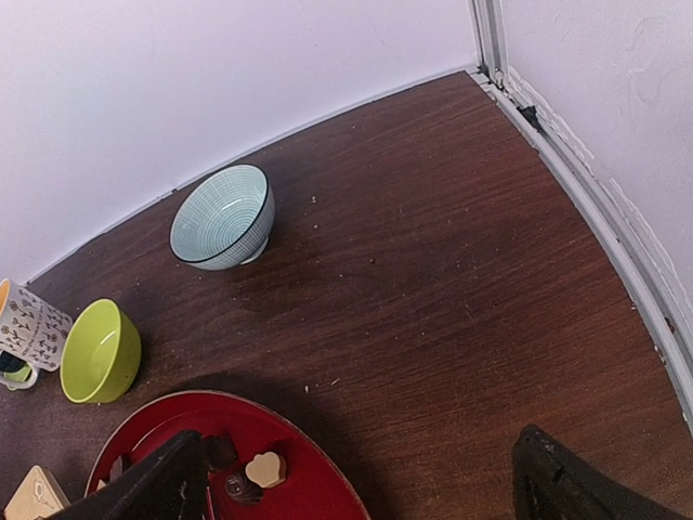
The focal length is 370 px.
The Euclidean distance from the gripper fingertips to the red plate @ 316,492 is 6.2in.
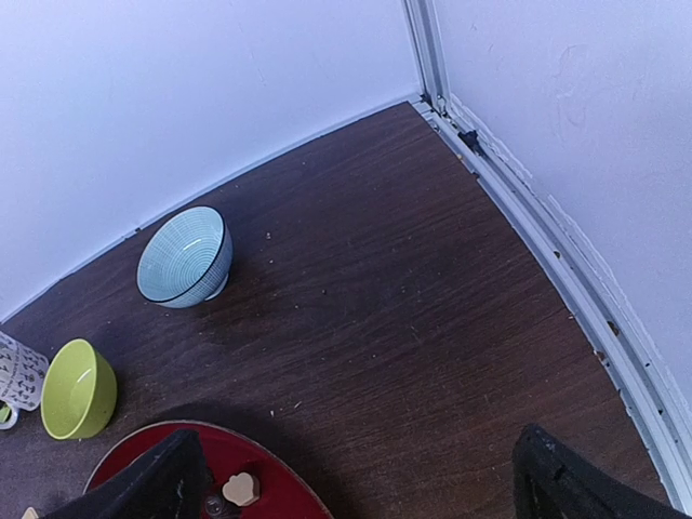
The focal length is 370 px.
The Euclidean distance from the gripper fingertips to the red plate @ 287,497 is 7.3in.
